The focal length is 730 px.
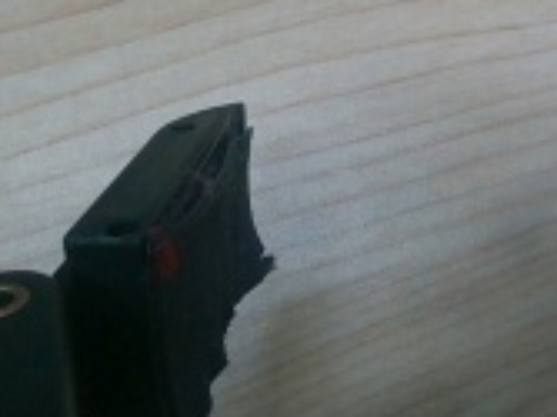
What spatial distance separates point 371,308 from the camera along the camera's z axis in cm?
12.1

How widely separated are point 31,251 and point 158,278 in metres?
0.069

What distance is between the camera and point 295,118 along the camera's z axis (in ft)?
0.448

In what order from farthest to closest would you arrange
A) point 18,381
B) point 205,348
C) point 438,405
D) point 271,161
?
point 271,161 > point 438,405 > point 205,348 > point 18,381

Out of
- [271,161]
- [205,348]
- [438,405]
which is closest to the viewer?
[205,348]

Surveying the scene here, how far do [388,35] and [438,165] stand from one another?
0.030m

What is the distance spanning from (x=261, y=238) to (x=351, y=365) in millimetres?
26

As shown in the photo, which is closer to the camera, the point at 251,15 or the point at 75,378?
the point at 75,378

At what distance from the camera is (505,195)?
0.408ft

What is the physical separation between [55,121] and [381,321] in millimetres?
73

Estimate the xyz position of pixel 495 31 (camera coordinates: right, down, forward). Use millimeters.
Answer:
(43, -35, 137)

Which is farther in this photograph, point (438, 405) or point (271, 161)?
point (271, 161)

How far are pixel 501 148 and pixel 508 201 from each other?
0.035ft

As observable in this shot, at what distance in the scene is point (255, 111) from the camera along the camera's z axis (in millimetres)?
138

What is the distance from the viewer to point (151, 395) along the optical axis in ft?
0.249

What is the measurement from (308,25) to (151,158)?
2.69 inches

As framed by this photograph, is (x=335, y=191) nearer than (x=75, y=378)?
No

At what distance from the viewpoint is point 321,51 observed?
0.463 ft

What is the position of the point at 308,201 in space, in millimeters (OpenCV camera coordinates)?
(6, -1, 130)

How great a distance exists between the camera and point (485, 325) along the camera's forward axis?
11.7cm

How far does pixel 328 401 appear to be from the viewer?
11.6cm

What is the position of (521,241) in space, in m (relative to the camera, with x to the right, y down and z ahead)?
(0.042, 0.006, 0.121)

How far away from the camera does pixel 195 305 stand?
8.1 centimetres
